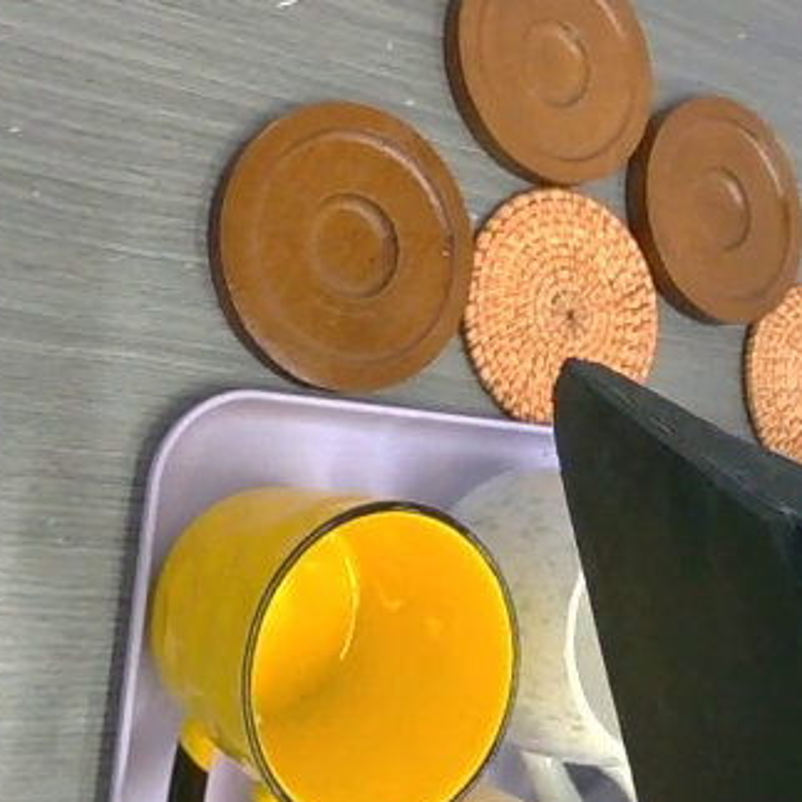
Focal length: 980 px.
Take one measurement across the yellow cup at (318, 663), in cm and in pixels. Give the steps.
Physical size ≈ 10.9 cm
Opposite edges: (154, 651), (515, 679)
Size in the image = √((515 - 154)² + (679 - 651)²) = 362 px
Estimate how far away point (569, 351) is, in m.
0.411
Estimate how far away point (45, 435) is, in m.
0.313
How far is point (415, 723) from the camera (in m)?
0.290
